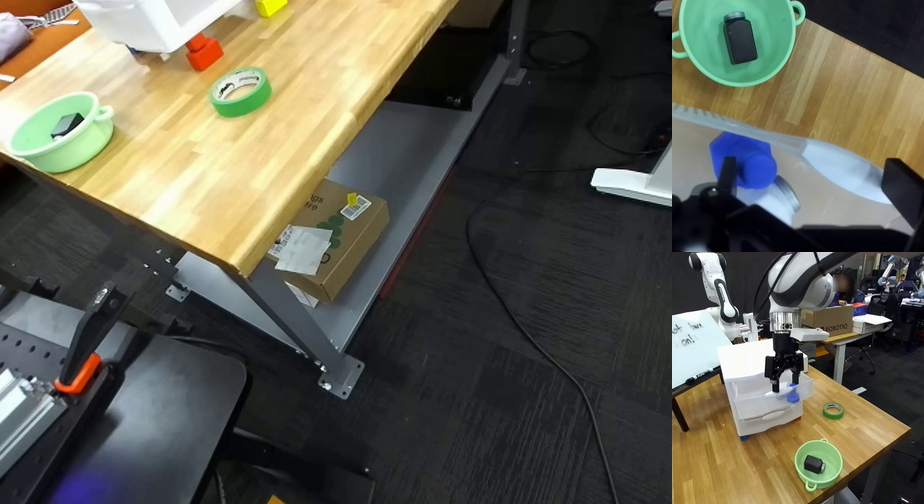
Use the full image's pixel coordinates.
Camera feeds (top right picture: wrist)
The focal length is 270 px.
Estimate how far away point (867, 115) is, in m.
0.502
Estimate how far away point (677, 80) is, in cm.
40.4
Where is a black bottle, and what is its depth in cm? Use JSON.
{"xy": [741, 40], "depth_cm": 37.7}
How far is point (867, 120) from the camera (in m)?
0.504
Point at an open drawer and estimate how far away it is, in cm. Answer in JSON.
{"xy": [683, 157], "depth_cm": 20.1}
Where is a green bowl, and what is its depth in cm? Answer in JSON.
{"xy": [702, 40], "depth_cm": 39.9}
